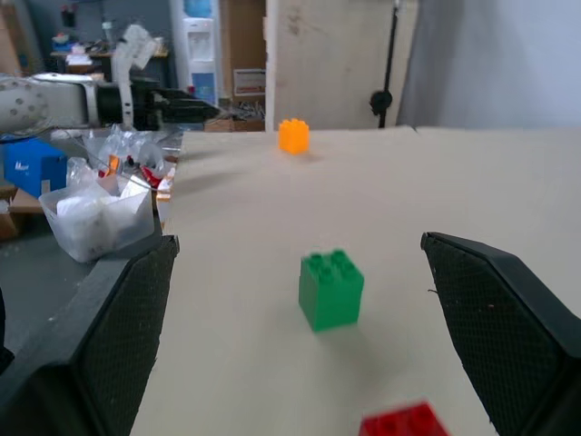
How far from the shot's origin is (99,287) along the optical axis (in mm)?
67

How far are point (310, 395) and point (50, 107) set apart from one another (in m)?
0.397

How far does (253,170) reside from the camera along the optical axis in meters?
0.489

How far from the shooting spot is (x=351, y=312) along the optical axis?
24.6 centimetres

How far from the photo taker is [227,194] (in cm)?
42.4

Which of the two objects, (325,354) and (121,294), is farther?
(325,354)

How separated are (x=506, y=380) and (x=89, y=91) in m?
0.468

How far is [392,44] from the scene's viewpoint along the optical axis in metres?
1.013

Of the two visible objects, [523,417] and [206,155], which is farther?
[206,155]

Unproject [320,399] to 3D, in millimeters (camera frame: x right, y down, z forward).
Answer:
(19, 102, 201)

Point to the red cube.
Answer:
(404, 421)

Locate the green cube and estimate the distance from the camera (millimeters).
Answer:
[331,289], 229 millimeters

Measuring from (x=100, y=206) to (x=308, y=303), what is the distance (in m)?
1.257

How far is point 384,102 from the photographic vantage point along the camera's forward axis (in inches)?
41.19

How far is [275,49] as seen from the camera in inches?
39.44

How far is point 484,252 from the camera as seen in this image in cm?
7.8

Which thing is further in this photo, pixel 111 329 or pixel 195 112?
pixel 195 112

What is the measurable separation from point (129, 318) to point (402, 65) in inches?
47.44

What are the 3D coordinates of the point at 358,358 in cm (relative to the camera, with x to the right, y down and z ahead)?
(4.6, 8.9, 22.6)
